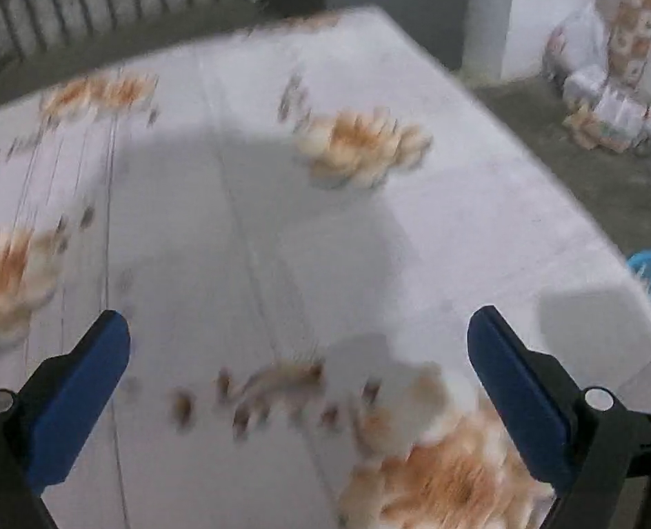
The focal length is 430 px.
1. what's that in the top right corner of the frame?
It looks like some plastic bags or packaging, partly clear and partly patterned.
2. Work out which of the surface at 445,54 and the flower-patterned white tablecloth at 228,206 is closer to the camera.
the flower-patterned white tablecloth at 228,206
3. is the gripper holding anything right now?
No, the fingers are open with nothing between them.
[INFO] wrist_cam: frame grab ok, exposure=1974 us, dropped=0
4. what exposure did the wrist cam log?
1974 us
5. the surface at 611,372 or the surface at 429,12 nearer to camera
the surface at 611,372
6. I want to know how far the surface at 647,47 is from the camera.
107.4 centimeters
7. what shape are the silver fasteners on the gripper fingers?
round
